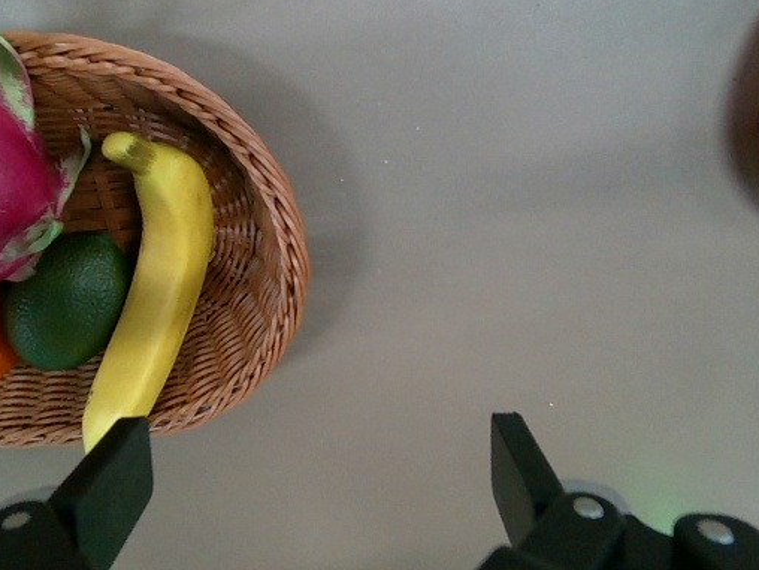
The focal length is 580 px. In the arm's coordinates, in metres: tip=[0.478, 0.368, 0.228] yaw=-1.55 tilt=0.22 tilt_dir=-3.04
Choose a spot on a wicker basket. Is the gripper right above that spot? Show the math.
Wicker basket: at (94, 84)
Where the gripper would land: (331, 188)
Error right in the image ≈ -0.125 m
Error up in the image ≈ 0.075 m
Image right, in the arm's axes = (cos(yaw), sin(yaw)) = (cos(-1.55), sin(-1.55)) = (0.021, -1.000)
Image up, in the arm's axes = (-sin(yaw), cos(yaw)) = (1.000, 0.021)
Move = error right × image right + error up × image up = -0.125 × (0.021, -1.000) + 0.075 × (1.000, 0.021) = (0.072, 0.127) m
Goal = tip + move = (0.478, 0.368) + (0.072, 0.127) = (0.550, 0.495) m
Length of the move = √(0.072² + 0.127²) = 0.146 m
Lined up (within 0.02 m)? 0.146 ≥ 0.02, so no
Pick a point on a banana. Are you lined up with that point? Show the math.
Banana: at (171, 181)
Where the gripper would land: (331, 188)
Error right in the image ≈ -0.083 m
Error up in the image ≈ 0.026 m
Image right, in the arm's axes = (cos(yaw), sin(yaw)) = (cos(-1.55), sin(-1.55)) = (0.021, -1.000)
Image up, in the arm's axes = (-sin(yaw), cos(yaw)) = (1.000, 0.021)
Move = error right × image right + error up × image up = -0.083 × (0.021, -1.000) + 0.026 × (1.000, 0.021) = (0.024, 0.084) m
Goal = tip + move = (0.478, 0.368) + (0.024, 0.084) = (0.502, 0.452) m
Length of the move = √(0.024² + 0.084²) = 0.087 m
Lined up (within 0.02 m)? 0.087 ≥ 0.02, so no
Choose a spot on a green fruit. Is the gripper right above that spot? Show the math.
Green fruit: at (62, 314)
Where the gripper would land: (331, 188)
Error right in the image ≈ -0.154 m
Error up in the image ≈ -0.050 m
Image right, in the arm's axes = (cos(yaw), sin(yaw)) = (cos(-1.55), sin(-1.55)) = (0.021, -1.000)
Image up, in the arm's axes = (-sin(yaw), cos(yaw)) = (1.000, 0.021)
Move = error right × image right + error up × image up = -0.154 × (0.021, -1.000) + (-0.050) × (1.000, 0.021) = (-0.053, 0.153) m
Goal = tip + move = (0.478, 0.368) + (-0.053, 0.153) = (0.425, 0.521) m
Length of the move = √((-0.053)² + 0.153²) = 0.162 m
Lined up (within 0.02 m)? 0.162 ≥ 0.02, so no
